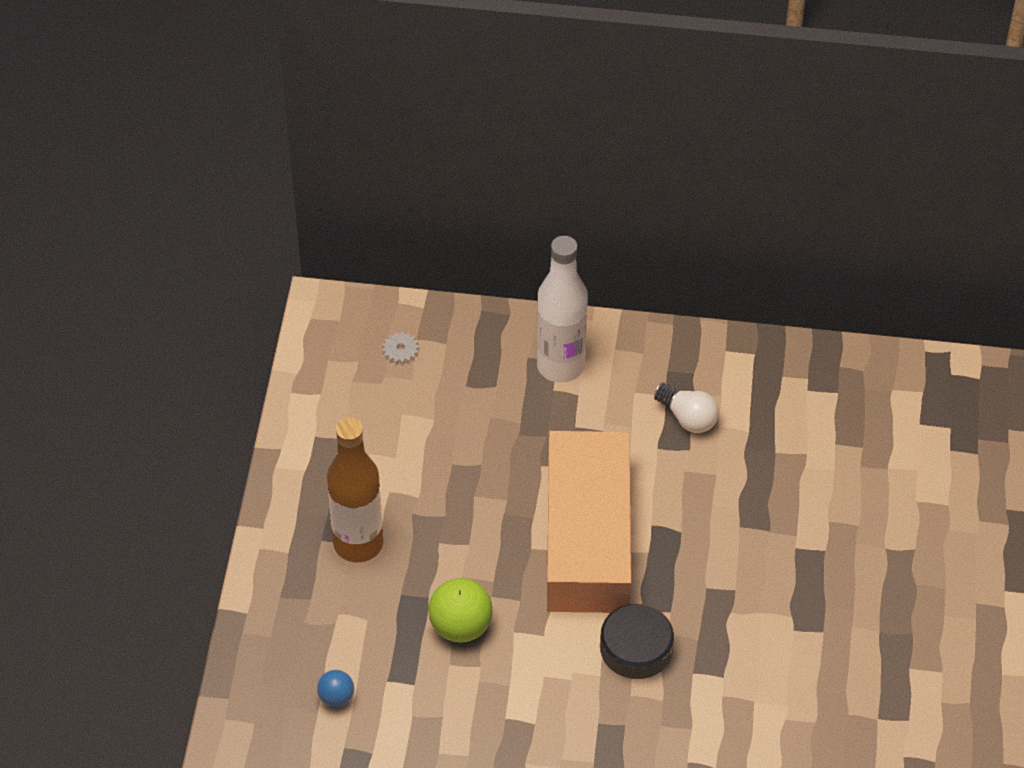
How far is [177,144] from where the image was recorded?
447.6 cm

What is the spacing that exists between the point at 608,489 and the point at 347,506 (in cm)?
31.3

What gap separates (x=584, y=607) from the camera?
313.2cm

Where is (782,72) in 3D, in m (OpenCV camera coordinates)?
(0.318, -0.366, 3.155)

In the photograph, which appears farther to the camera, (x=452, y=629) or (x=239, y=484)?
(x=239, y=484)

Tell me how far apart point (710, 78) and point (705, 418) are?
0.411m

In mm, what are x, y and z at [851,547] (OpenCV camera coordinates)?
(404, 194, 3196)

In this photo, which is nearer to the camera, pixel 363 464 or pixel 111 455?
pixel 363 464

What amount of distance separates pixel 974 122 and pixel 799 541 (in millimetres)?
538

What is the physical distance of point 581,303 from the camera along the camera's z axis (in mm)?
3234

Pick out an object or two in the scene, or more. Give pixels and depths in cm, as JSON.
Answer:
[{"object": "can", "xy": [636, 641], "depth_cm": 307.7}, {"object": "ball", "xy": [335, 688], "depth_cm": 303.4}]

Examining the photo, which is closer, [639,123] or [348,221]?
[639,123]

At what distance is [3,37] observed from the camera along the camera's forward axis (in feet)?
15.163

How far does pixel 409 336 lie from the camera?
3.372 metres

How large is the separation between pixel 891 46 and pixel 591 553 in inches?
26.78

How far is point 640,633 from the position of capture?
308.4 centimetres

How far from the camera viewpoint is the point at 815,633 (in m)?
3.125

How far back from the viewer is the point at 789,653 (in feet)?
10.199
